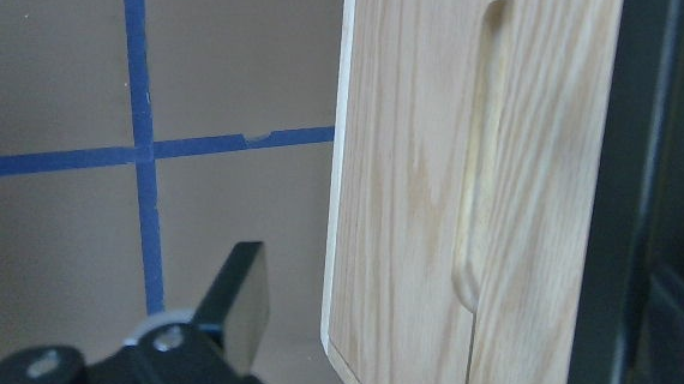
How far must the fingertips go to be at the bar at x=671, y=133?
71 mm.

